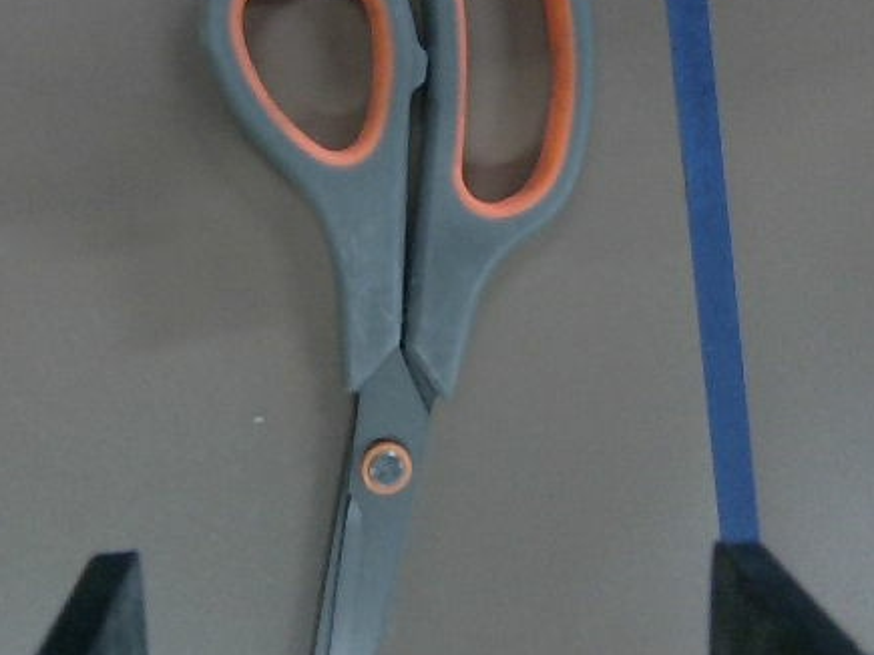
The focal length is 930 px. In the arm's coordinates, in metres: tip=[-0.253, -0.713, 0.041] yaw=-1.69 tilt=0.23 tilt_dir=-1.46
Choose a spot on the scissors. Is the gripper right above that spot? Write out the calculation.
Scissors: pixel (368, 270)
Going straight down, the gripper lands at: (377, 503)
Gap right in the image ≈ -0.002 m
Gap up in the image ≈ 0.049 m
Image right, in the arm's axes = (cos(yaw), sin(yaw)) = (cos(-1.69), sin(-1.69)) = (-0.119, -0.993)
Image up, in the arm's axes = (-sin(yaw), cos(yaw)) = (0.993, -0.119)
Move = gap right × image right + gap up × image up = -0.002 × (-0.119, -0.993) + 0.049 × (0.993, -0.119) = (0.049, -0.004) m
Target = tip + move = (-0.253, -0.713) + (0.049, -0.004) = (-0.204, -0.717) m
Length of the move = √(0.049² + (-0.004)²) = 0.049 m
Lined up (within 0.02 m)? 0.049 ≥ 0.02, so no
